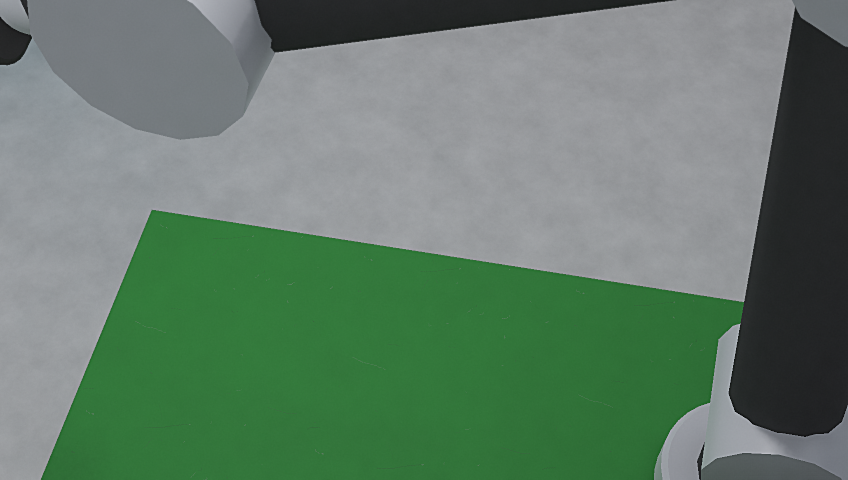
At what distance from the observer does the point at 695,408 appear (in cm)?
78.4

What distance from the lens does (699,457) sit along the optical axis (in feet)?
2.457

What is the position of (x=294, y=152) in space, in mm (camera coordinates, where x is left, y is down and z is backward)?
(224, -151, -1851)

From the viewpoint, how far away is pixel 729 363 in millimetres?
683

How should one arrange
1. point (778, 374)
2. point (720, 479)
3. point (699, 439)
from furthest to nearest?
point (699, 439)
point (720, 479)
point (778, 374)

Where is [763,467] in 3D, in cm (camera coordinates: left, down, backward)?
(-20.2, 13.6, -63.9)

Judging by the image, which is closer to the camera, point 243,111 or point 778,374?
point 243,111

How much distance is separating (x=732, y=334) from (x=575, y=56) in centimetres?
136.8

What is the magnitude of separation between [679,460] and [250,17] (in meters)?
0.493

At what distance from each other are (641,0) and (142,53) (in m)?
0.188

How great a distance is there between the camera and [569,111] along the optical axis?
191.9 centimetres

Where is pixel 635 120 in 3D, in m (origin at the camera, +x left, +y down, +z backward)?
(-0.377, -0.213, -1.910)

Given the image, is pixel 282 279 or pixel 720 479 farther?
pixel 282 279

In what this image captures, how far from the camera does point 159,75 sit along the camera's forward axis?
0.414m

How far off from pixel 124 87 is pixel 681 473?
495mm

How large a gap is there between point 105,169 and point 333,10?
1.510 metres

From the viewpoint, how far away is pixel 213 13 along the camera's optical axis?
1.259 ft

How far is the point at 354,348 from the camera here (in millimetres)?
844

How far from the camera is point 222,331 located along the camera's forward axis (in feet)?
2.790

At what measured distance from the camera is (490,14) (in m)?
0.400

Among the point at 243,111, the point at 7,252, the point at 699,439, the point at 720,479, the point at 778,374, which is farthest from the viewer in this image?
the point at 7,252

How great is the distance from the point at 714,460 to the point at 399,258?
0.336m
